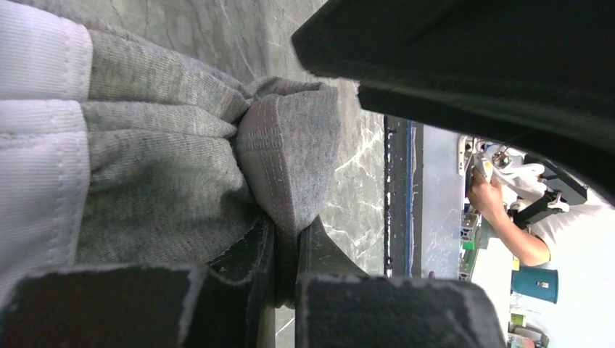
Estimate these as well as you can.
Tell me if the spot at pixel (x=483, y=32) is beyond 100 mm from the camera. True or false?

false

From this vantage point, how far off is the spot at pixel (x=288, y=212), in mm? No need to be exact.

109 mm

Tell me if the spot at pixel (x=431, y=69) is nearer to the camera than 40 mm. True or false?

false

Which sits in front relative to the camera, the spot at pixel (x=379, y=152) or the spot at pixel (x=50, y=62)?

the spot at pixel (x=50, y=62)

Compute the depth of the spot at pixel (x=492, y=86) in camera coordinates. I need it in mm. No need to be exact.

65 mm

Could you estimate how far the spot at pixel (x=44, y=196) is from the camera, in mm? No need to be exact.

65 mm

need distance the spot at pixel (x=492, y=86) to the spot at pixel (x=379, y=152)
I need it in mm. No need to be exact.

222 mm

